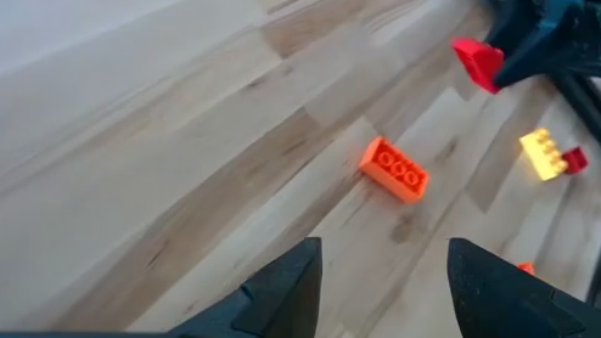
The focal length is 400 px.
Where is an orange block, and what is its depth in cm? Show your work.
Position in the image: (386, 165)
Endpoints: (366, 149), (424, 192)
Apparent span = √((424 − 366)² + (192 − 149)²) = 72 px
True span ≈ 7.0 cm
Distance = focal length × true span ÷ apparent span = 400 × 7.0 ÷ 72 = 38.9 cm
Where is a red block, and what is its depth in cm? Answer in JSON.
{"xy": [576, 159], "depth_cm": 54.0}
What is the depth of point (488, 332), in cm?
8.3
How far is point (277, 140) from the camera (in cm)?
34.6
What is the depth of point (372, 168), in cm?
37.0
